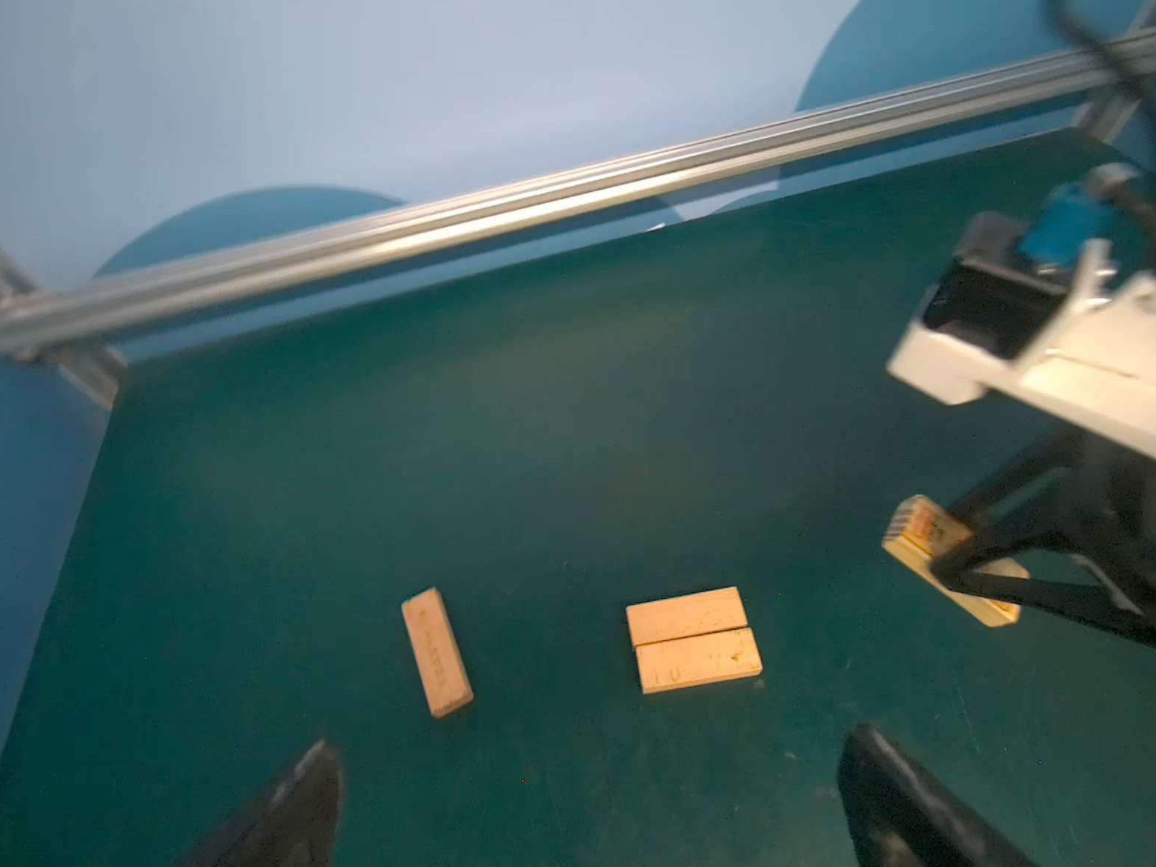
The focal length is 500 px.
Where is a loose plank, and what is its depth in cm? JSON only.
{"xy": [436, 653], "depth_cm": 32.4}
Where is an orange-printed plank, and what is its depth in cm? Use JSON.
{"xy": [917, 528], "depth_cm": 23.1}
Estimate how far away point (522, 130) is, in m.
0.48
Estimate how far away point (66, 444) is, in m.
0.46
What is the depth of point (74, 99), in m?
0.39
